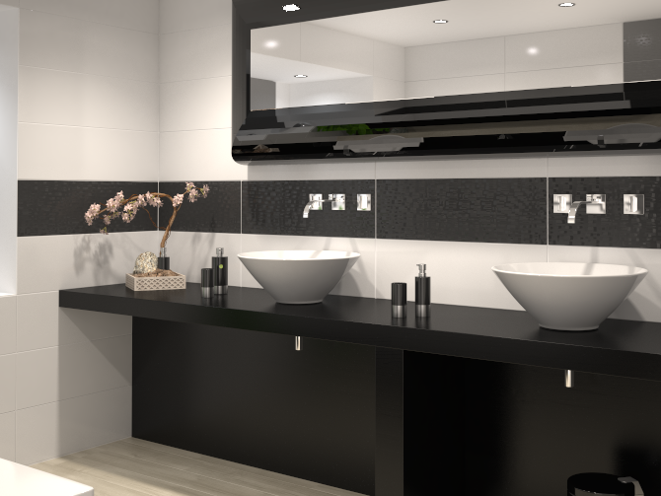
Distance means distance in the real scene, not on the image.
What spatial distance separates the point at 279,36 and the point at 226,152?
83 centimetres

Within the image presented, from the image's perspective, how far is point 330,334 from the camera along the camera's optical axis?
346cm

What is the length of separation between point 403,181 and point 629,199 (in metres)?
1.06

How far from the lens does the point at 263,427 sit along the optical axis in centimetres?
434

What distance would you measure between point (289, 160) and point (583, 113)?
1.55 m

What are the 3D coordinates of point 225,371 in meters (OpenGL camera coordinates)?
(-0.53, -0.62, -4.48)

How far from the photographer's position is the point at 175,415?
4717mm

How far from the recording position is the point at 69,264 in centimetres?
455

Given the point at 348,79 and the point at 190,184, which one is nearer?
the point at 348,79

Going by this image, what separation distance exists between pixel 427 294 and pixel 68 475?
2014mm

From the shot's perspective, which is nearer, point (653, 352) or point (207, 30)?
point (653, 352)

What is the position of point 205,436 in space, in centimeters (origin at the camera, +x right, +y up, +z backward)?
(-64, -96, -459)

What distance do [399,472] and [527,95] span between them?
4.94 ft

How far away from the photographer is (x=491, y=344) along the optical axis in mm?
3034

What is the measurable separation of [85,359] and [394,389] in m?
2.04

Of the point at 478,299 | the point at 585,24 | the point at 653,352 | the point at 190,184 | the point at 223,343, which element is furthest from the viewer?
the point at 190,184

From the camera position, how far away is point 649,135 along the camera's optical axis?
3.12 m

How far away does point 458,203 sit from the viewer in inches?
151

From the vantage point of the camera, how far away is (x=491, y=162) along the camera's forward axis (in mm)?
3717

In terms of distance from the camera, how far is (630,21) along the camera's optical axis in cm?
306

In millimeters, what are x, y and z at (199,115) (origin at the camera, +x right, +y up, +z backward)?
(-717, 725, -4771)

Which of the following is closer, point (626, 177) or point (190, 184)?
point (626, 177)

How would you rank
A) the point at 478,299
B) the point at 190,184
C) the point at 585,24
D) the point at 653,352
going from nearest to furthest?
the point at 653,352 < the point at 585,24 < the point at 478,299 < the point at 190,184
